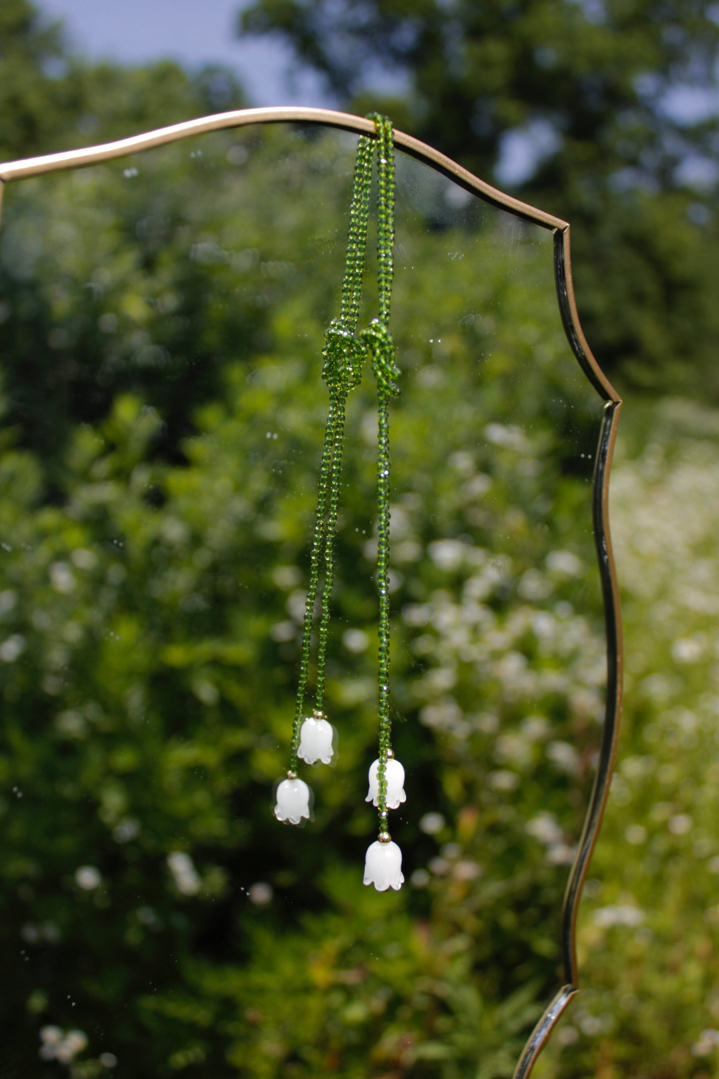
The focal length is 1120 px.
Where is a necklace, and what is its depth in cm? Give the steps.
Position in the image: (340, 383)
Opposite edges: (366, 880), (372, 113)
Span in the image = √((372 - 366)² + (880 - 113)²) = 767 px
Real span ≈ 20.4 cm
Distance from the camera = focal length · real span / span in the image = 1120 · 20.4 / 767 = 29.8 cm
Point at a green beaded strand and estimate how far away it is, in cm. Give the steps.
Position in the image: (387, 389)
Opposite edges: (381, 837), (387, 120)
Span in the image = √((387 - 381)² + (837 - 120)²) = 717 px
Real span ≈ 19.1 cm
Distance from the camera = focal length · real span / span in the image = 1120 · 19.1 / 717 = 29.8 cm
